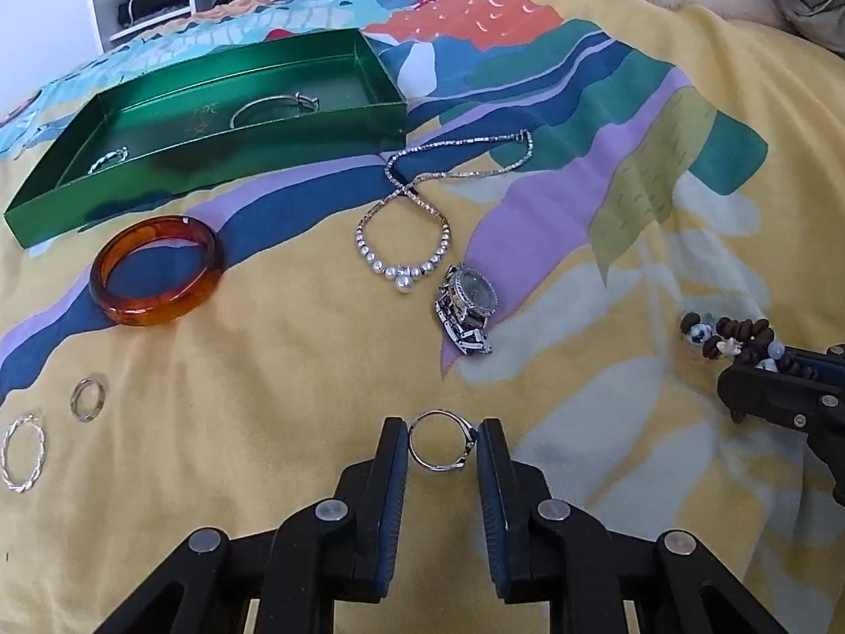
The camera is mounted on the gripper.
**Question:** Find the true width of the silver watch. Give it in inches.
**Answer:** about 1 inch

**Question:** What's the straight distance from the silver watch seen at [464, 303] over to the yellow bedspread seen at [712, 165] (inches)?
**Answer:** about 7 inches

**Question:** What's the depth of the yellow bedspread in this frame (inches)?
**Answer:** about 8 inches

